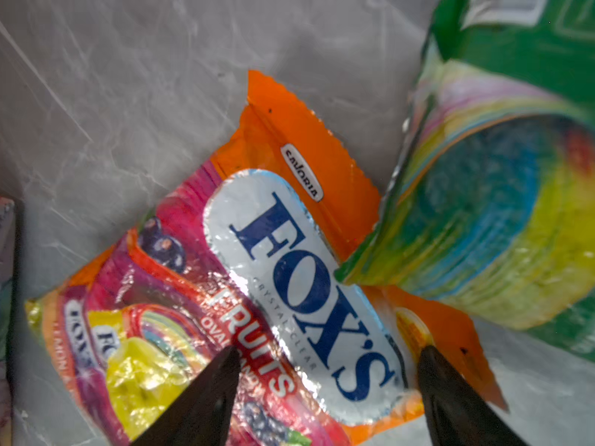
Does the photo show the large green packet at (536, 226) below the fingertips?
No.
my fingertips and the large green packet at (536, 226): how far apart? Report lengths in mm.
78 millimeters.
